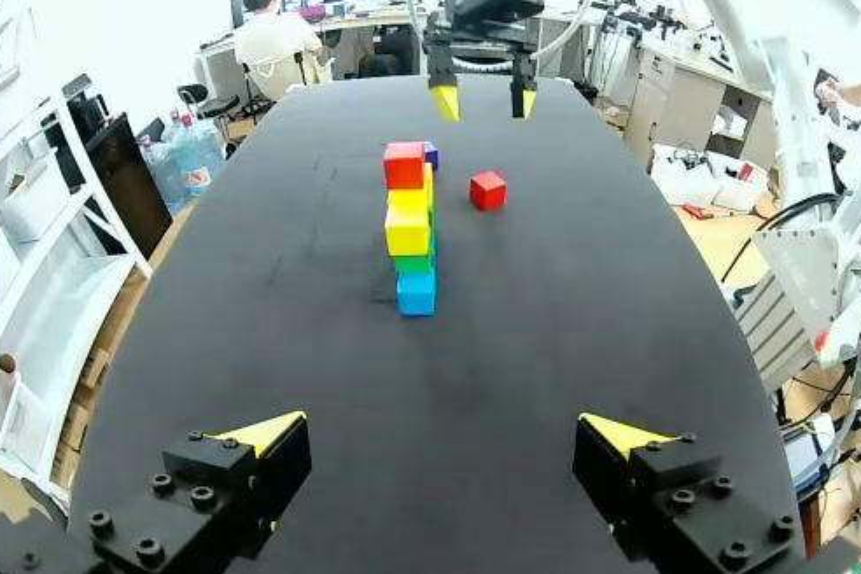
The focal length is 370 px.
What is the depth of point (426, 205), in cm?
28.8
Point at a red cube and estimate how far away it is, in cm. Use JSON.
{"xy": [406, 161], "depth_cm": 28.0}
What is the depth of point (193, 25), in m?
1.839
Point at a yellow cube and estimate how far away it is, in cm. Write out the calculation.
Location: (406, 223)
Edge pixels: (407, 205), (407, 254)
Size in pixels = 254 − 205 = 49 px
Actual size ≈ 3.8 cm
Distance = focal length × actual size / size in pixels = 370 × 3.8 / 49 = 28.7 cm
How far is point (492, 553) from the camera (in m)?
0.197
